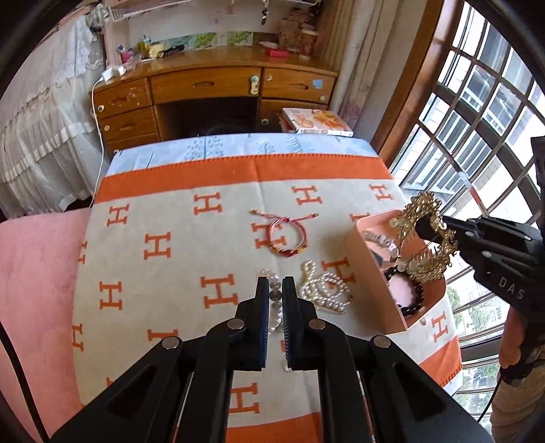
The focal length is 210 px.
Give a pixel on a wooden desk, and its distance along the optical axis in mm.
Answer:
[211, 89], 726 mm

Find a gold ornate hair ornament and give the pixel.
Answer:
(425, 239)

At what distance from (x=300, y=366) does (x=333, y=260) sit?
251 mm

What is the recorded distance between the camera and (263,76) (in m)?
0.71

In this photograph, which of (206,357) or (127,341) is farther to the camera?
(127,341)

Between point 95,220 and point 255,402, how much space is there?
0.40 meters

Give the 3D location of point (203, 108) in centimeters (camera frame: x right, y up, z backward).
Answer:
(-34.6, 62.2, -89.7)

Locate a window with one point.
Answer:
[483, 119]

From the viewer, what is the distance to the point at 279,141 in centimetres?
44.5

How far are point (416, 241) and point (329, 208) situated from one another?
0.17 metres

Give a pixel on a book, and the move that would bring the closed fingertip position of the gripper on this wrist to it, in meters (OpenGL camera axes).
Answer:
(316, 121), offset (0.174, 0.451, -0.575)

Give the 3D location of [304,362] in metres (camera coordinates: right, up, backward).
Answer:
(0.012, -0.049, -0.067)

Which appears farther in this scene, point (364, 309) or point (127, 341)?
point (364, 309)

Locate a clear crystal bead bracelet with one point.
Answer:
(274, 290)

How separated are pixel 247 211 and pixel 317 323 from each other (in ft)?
0.88

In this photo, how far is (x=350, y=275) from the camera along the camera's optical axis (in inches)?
11.59

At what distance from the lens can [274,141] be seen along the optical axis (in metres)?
0.44

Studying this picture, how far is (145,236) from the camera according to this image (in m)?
0.29

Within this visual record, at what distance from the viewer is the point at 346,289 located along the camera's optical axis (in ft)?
0.93

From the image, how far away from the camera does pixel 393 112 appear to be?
0.64 metres

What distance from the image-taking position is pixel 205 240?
30.0 cm

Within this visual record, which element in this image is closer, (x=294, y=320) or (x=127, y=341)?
(x=294, y=320)

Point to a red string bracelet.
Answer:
(287, 237)
